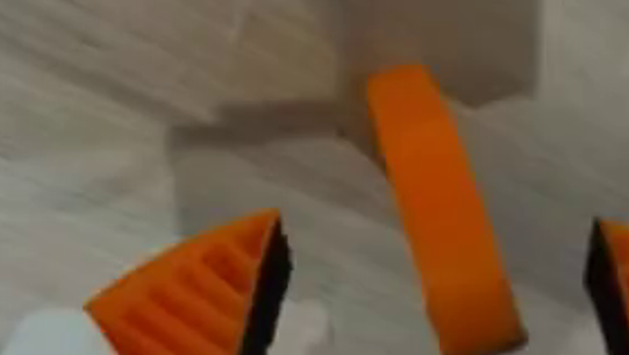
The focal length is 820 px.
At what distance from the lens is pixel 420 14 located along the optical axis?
0.236 metres

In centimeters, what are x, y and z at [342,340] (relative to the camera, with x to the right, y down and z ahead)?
(1.0, 5.7, 28.4)

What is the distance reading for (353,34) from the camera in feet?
0.779

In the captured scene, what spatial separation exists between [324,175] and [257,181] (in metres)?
0.021

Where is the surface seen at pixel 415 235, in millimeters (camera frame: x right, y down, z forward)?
(23, 13, 185)

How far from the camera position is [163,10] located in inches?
9.17

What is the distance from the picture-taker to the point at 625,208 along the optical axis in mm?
267

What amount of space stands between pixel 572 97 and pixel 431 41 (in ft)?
0.161

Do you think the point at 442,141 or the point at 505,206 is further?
the point at 505,206

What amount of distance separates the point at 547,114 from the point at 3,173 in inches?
6.42

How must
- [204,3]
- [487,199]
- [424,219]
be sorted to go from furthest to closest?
[487,199] > [204,3] > [424,219]

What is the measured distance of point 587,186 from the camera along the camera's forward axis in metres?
0.262

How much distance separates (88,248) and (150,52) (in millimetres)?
67

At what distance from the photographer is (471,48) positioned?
0.789 feet

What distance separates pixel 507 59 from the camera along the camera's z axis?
0.795 feet

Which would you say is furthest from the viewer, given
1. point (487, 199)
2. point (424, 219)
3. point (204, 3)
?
point (487, 199)

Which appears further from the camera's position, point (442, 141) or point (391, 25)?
point (391, 25)

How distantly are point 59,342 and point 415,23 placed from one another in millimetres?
138

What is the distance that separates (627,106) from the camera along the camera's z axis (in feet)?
0.821

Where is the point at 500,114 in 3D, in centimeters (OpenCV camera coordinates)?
(5.8, -2.0, 25.0)

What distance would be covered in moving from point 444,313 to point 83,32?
128 millimetres

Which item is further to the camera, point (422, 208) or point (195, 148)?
point (195, 148)

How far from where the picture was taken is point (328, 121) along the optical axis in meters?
0.249
